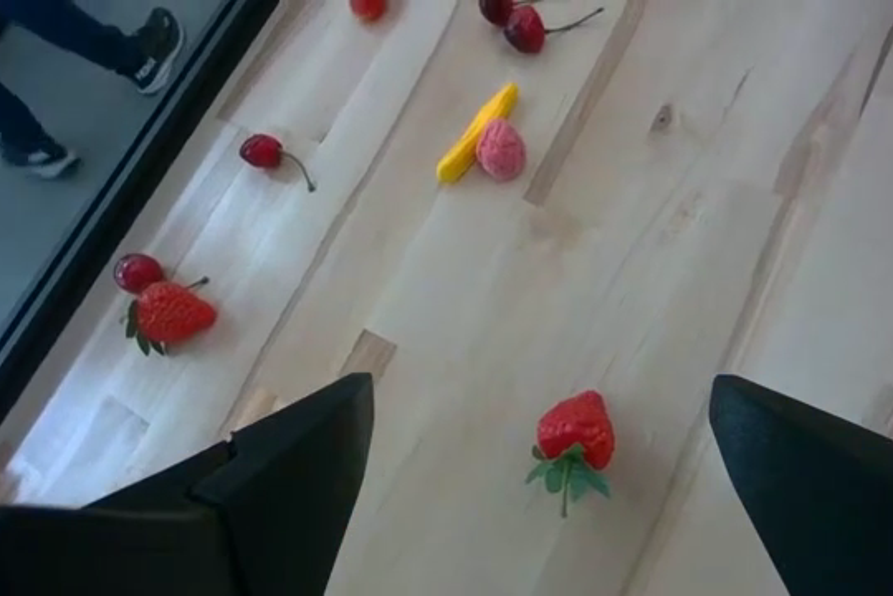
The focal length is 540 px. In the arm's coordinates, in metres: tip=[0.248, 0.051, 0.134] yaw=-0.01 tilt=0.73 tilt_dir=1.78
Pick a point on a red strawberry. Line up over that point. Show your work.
Red strawberry: at (574, 437)
Going straight down, the gripper lands at: (577, 450)
Offset right in the image ~ 0.000 m
Offset up in the image ~ 0.005 m
Image right, in the arm's axes = (cos(yaw), sin(yaw)) = (cos(-0.01), sin(-0.01)) = (1.000, -0.010)
Image up, in the arm's axes = (-sin(yaw), cos(yaw)) = (0.010, 1.000)
Move = offset right * image right + offset up * image up = 0.000 * (1.000, -0.010) + 0.005 * (0.010, 1.000) = (0.000, 0.005) m
New position = tip + move = (0.248, 0.051) + (0.000, 0.005) = (0.248, 0.056) m
Distance to move = sqrt(0.000**2 + 0.005**2) = 0.005 m
Lined up before moving (within 0.02 m)? 0.005 < 0.02, so yes
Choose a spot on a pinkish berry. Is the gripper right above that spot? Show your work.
Pinkish berry: at (503, 151)
Going straight down, the gripper lands at: (577, 450)
Offset right in the image ~ -0.029 m
Offset up in the image ~ 0.147 m
Image right, in the arm's axes = (cos(yaw), sin(yaw)) = (cos(-0.01), sin(-0.01)) = (1.000, -0.010)
Image up, in the arm's axes = (-sin(yaw), cos(yaw)) = (0.010, 1.000)
Move = offset right * image right + offset up * image up = -0.029 * (1.000, -0.010) + 0.147 * (0.010, 1.000) = (-0.028, 0.147) m
New position = tip + move = (0.248, 0.051) + (-0.028, 0.147) = (0.220, 0.198) m
Distance to move = sqrt((-0.028)**2 + 0.147**2) = 0.150 m
Lined up (within 0.02 m)? 0.150 >= 0.02, so no
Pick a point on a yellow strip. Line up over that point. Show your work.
Yellow strip: at (477, 129)
Going straight down, the gripper lands at: (577, 450)
Offset right in the image ~ -0.045 m
Offset up in the image ~ 0.167 m
Image right, in the arm's axes = (cos(yaw), sin(yaw)) = (cos(-0.01), sin(-0.01)) = (1.000, -0.010)
Image up, in the arm's axes = (-sin(yaw), cos(yaw)) = (0.010, 1.000)
Move = offset right * image right + offset up * image up = -0.045 * (1.000, -0.010) + 0.167 * (0.010, 1.000) = (-0.043, 0.167) m
New position = tip + move = (0.248, 0.051) + (-0.043, 0.167) = (0.205, 0.218) m
Distance to move = sqrt((-0.043)**2 + 0.167**2) = 0.172 m
Lined up before moving (within 0.02 m)? 0.172 >= 0.02, so no
